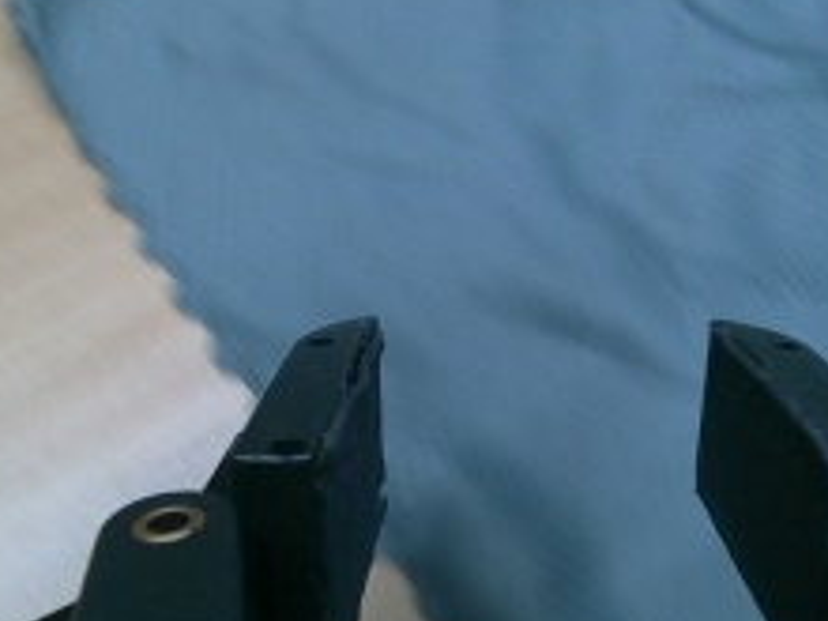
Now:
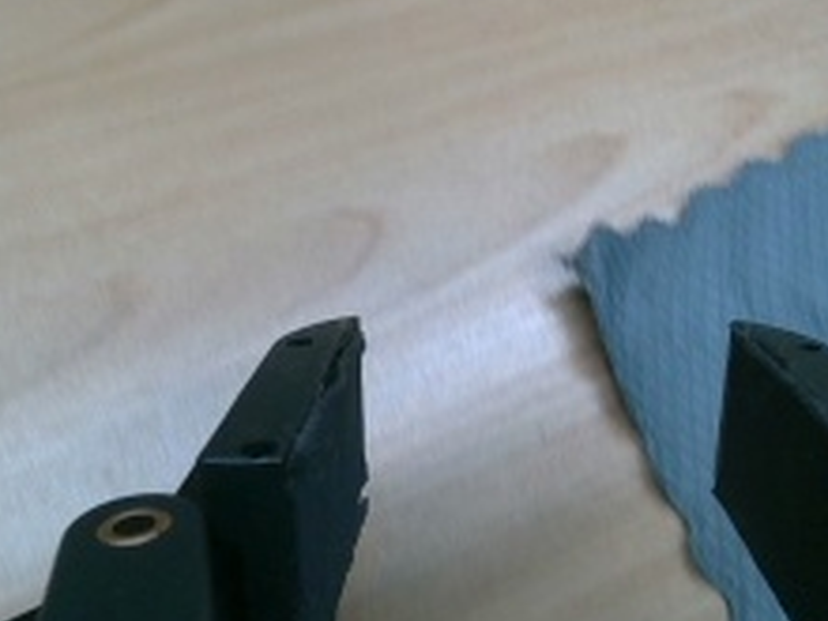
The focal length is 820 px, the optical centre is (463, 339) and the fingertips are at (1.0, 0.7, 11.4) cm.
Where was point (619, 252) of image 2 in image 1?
[58, 2]
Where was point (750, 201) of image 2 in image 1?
out of view
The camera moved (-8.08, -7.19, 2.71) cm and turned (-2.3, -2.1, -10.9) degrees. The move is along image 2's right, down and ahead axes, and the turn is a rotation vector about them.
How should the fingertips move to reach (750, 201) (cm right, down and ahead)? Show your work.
In image 1: out of view, so can't triangulate
Depth by eye ≈ 15.7 cm
Right of the camera = (x - centre x) · depth / focal length = (750 - 463) · 15.7 / 820 = 5.5 cm
Down from the camera = (y - centre y) · depth / focal length = (201 - 339) · 15.7 / 820 = -2.6 cm
Offset = (right, down, depth) - fingertips = (5.5, -2.6, 15.7) - (1.0, 0.7, 11.4) = (4.5, -3.3, 4.3) cm
Is that point where the fingertips would close? no
